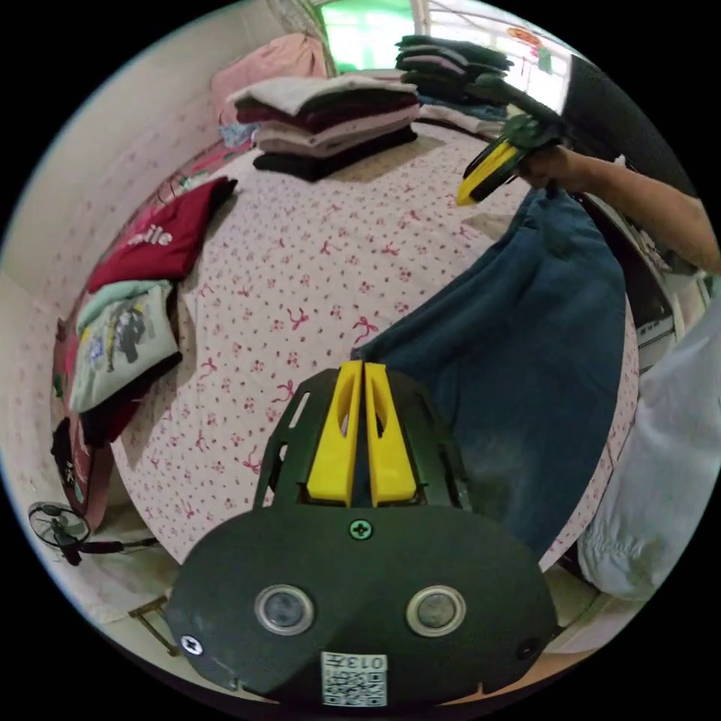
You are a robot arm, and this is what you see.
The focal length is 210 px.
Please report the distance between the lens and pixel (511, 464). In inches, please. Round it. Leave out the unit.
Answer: 8
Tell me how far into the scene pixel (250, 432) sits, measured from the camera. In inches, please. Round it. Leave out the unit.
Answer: 10
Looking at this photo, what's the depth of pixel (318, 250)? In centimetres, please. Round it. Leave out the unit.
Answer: 31
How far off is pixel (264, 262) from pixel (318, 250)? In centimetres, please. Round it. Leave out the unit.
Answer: 10
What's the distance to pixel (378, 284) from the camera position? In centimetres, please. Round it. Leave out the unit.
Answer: 29
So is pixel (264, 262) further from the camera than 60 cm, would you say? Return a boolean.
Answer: False
